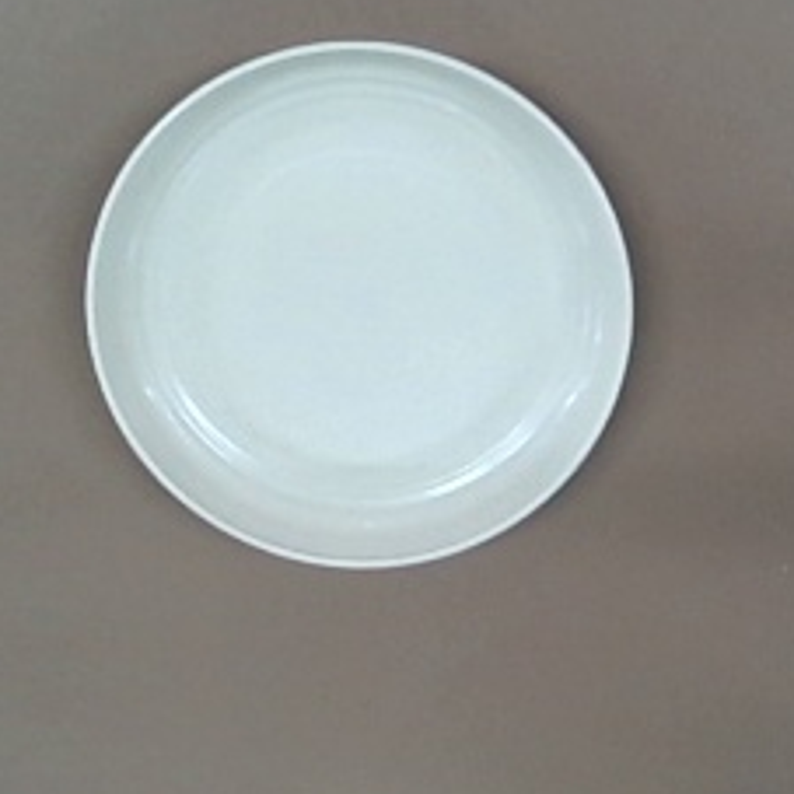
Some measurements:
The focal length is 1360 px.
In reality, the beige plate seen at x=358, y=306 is 0.199 metres wide.
